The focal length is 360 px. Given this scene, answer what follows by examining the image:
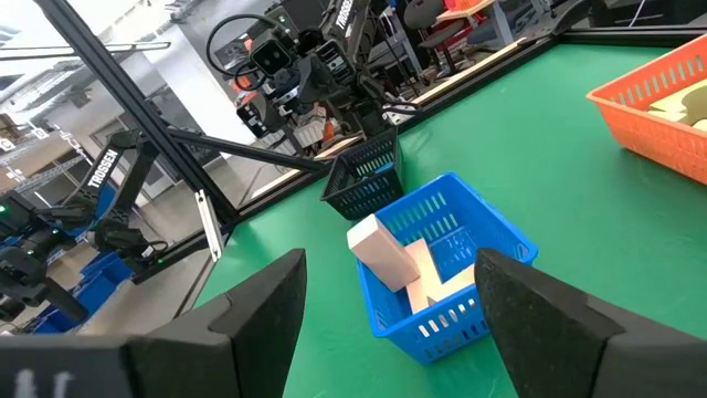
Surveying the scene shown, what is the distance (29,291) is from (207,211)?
0.969 ft

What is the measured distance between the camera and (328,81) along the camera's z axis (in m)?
0.51

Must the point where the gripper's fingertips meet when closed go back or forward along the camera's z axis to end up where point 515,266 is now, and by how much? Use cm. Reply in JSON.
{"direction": "back", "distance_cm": 2.0}

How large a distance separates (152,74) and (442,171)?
4203 millimetres

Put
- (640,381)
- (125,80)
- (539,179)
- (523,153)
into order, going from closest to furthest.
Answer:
(640,381)
(539,179)
(523,153)
(125,80)

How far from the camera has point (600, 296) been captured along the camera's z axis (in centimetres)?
22.1

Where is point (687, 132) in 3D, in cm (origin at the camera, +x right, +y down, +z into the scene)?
(19.8, -4.1, 21.1)

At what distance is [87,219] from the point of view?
2.255 ft

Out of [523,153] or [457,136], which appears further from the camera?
[457,136]

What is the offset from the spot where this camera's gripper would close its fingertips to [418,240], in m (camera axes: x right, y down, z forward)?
(0.049, 0.019, 0.228)

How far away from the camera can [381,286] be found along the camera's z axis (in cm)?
28.5

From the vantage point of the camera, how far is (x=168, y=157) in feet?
2.15

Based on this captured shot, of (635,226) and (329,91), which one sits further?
(329,91)

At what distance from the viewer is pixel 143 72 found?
12.245 ft

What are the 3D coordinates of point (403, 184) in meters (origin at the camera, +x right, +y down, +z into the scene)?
(0.065, -0.022, 0.481)

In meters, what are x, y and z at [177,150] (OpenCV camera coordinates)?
(-0.329, -0.091, 0.657)

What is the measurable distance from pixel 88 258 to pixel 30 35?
215.7 cm

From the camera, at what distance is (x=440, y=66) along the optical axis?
3.55 m

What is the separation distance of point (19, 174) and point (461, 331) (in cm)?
422.6

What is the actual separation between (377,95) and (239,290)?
0.60 m

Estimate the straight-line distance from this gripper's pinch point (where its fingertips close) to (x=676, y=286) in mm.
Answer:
199

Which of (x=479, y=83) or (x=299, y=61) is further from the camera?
(x=479, y=83)

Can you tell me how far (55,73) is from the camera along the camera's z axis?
3.53 meters

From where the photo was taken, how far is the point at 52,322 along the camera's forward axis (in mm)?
2703

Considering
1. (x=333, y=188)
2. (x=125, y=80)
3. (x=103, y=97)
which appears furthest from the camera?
(x=103, y=97)

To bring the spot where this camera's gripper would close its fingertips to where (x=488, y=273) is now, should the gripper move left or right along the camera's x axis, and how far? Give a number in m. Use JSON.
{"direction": "right", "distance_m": 0.025}

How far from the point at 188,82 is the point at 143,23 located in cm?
67.0
